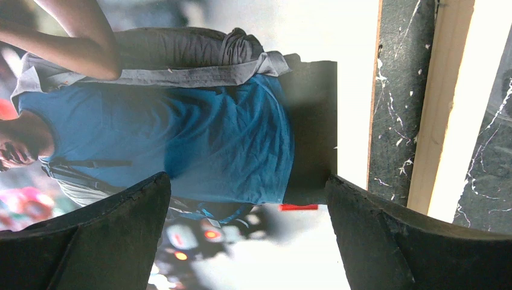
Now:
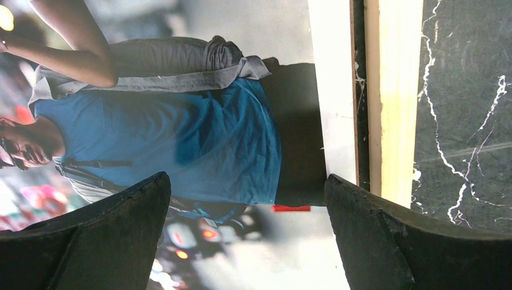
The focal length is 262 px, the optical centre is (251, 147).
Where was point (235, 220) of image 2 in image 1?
[240, 219]
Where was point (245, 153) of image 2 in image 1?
[256, 152]
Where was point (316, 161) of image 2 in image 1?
[329, 160]
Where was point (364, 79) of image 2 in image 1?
[386, 78]
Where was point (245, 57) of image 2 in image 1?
[265, 52]
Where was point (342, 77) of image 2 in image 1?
[363, 76]
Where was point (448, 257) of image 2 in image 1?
on the gripper
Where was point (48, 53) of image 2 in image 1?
[39, 39]
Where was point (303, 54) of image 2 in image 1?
[326, 51]
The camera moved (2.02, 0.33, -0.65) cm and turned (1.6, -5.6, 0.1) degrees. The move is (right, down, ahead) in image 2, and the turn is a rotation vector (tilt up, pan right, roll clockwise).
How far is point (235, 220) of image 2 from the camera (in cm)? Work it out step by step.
In image 1: (240, 219)
Lens distortion: small
With the camera's turn undone = (240, 219) rotated by (-1.6, 5.6, -0.1) degrees = (266, 227)
Parallax in x = 266 - 235 = 31 px
Pixels from centre = 266 - 251 = 15 px
Depth = (focal length * move right - pixels from centre * move ahead) / parallax = (262 * 2.02 - 15 * (-0.65)) / 31 = (529.24 - (-9.75)) / 31 = 538.99 / 31 = 17.4 cm
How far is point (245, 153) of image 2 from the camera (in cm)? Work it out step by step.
In image 1: (256, 152)
Lens distortion: small
With the camera's turn undone = (256, 152) rotated by (-1.6, 5.6, -0.1) degrees = (282, 159)
Parallax in x = 282 - 245 = 37 px
Pixels from centre = 282 - 251 = 31 px
Depth = (focal length * move right - pixels from centre * move ahead) / parallax = (262 * 2.02 - 31 * (-0.65)) / 37 = (529.24 - (-20.15)) / 37 = 549.39 / 37 = 14.8 cm
